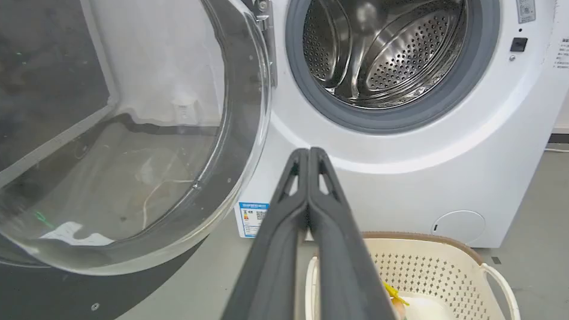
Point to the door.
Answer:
(96, 105)

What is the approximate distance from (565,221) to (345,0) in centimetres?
83.6

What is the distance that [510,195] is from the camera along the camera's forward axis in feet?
1.764

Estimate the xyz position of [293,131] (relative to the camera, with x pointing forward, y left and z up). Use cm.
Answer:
(55.6, -1.7, 5.3)

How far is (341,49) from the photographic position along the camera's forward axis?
80.4 centimetres

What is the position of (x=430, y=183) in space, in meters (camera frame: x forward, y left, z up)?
(0.552, -0.286, -0.049)

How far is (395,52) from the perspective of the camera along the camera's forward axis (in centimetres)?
77.5

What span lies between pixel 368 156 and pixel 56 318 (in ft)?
1.582

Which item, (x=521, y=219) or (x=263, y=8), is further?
(x=521, y=219)

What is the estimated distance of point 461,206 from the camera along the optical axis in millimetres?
570

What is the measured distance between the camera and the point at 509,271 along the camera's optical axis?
60.7 centimetres

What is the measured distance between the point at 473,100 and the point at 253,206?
1.583 feet

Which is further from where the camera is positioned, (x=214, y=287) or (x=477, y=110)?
(x=214, y=287)

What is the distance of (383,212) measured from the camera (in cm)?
61.0

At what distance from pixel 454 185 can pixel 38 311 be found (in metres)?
0.613

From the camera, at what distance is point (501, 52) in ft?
1.368

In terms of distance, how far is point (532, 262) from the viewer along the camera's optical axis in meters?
0.617
